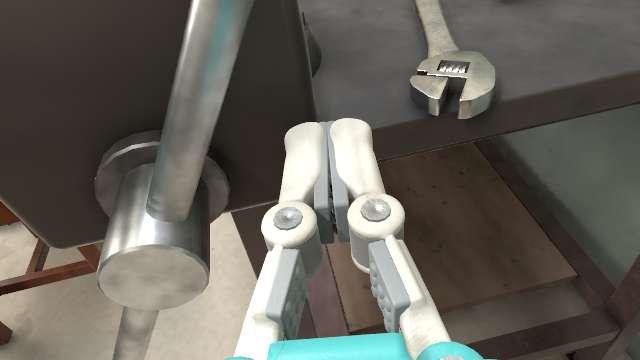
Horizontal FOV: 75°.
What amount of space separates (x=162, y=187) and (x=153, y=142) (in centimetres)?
2.8

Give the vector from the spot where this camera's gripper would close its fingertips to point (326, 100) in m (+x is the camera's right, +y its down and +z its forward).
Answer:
(0.002, -0.052, 0.178)

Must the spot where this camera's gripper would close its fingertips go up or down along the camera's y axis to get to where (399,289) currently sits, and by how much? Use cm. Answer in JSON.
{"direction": "down", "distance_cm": 2.6}

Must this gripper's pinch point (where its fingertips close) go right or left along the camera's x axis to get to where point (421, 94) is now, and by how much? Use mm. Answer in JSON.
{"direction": "right", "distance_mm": 62}

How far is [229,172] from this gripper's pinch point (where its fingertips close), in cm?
5.1

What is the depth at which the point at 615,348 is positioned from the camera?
746 millimetres

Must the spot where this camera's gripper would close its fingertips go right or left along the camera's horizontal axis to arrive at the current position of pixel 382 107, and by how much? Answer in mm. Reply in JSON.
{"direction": "right", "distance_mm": 39}

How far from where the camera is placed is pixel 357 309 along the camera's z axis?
2.567ft

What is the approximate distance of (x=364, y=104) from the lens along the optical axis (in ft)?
0.947

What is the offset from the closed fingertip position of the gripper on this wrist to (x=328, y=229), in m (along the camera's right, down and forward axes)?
(-0.001, 0.017, -0.016)

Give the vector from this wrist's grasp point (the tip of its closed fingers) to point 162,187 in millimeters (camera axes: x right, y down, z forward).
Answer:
(-44, 7, -11)

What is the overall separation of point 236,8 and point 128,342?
4.98 inches

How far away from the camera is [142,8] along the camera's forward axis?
117 millimetres

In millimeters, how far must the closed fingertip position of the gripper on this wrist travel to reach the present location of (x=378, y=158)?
168

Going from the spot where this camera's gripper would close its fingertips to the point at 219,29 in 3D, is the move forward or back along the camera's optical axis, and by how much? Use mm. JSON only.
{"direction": "back", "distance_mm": 35}

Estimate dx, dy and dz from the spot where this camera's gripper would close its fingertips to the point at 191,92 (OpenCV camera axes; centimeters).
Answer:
(-3.2, -1.5, -2.7)

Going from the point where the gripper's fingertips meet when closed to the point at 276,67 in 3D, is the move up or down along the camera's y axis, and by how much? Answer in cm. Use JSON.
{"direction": "up", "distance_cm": 3.0}

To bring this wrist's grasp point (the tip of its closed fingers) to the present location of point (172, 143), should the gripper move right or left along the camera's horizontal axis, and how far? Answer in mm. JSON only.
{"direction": "left", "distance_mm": 39}

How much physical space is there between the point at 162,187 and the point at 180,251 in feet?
0.058

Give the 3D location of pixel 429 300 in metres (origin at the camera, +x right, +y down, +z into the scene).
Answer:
(0.021, 0.023, 0.081)
